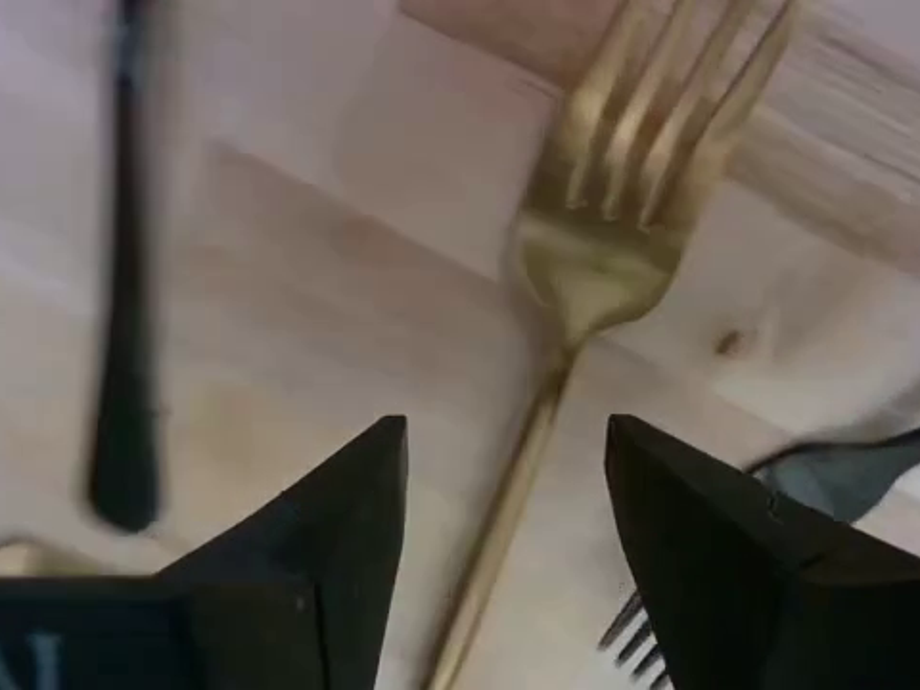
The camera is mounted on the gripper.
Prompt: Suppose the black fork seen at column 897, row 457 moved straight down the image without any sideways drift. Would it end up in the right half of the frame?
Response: yes

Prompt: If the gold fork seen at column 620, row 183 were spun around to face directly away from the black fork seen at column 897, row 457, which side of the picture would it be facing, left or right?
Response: left

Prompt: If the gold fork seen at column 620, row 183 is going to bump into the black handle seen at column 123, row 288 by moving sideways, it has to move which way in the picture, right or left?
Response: left

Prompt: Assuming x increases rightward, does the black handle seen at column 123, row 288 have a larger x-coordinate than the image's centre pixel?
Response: no

